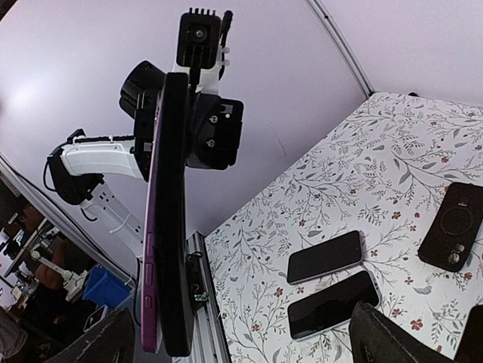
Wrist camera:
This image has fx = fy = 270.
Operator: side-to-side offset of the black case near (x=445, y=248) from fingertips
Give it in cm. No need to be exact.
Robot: Probably 29 cm right.
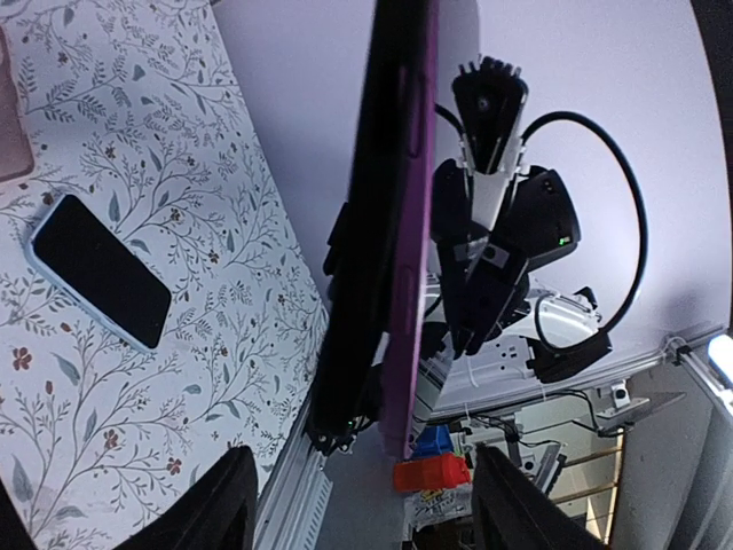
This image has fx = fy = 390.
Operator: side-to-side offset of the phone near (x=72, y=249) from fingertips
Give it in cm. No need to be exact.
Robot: Probably 23 cm left.
